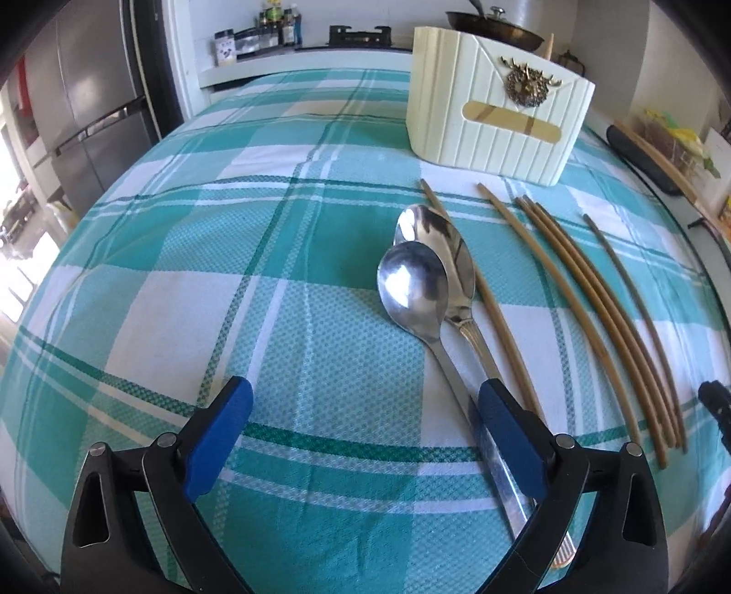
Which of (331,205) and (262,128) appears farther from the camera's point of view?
(262,128)

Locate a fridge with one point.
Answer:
(92,109)

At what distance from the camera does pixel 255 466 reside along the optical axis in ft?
0.309

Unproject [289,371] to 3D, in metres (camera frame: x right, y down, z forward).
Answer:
(-0.032, 0.030, 0.119)

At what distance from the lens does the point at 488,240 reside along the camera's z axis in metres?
0.170

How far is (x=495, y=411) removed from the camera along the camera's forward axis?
0.092 metres

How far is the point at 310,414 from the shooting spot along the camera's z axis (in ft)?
0.358

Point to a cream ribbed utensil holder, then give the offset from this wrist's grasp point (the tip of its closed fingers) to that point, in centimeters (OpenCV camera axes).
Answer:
(495, 105), offset (10.6, -19.1, 3.6)

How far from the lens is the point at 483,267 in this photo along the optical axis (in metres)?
0.156

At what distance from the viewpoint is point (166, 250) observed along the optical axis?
160 mm

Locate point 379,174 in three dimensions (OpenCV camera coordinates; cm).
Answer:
(1.3, -10.1, 20.8)

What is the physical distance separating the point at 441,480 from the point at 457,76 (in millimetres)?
251

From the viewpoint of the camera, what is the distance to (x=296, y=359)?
0.122 metres

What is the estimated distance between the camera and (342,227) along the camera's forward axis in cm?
17.2

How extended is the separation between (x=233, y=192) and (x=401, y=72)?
0.544m

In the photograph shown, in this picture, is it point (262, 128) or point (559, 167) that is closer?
point (559, 167)

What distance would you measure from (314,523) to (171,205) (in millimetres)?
246

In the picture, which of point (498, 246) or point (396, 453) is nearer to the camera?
point (396, 453)

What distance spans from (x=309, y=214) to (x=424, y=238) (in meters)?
0.082
